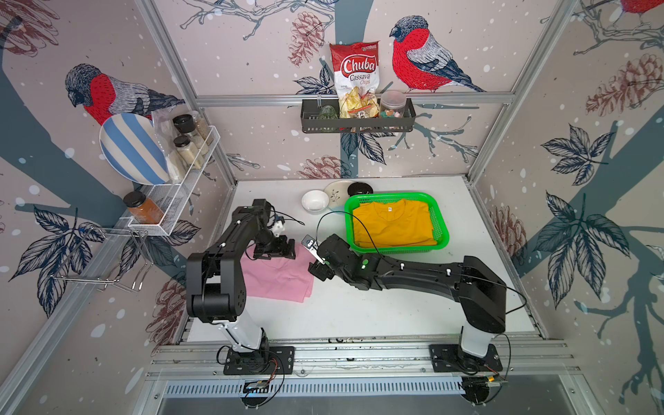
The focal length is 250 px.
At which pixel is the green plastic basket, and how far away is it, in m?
(441, 234), 0.947 m
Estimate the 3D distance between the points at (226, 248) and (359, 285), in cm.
30.5
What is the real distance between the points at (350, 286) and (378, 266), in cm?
35.2
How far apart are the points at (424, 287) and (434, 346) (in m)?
0.386
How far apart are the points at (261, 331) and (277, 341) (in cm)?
17.1
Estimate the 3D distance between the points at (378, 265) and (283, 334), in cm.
44.5
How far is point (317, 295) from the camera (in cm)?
86.6
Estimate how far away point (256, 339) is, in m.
0.643
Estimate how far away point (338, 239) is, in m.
0.769
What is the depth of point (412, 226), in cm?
100.7
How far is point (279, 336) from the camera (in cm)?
80.1
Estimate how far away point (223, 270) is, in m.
0.474
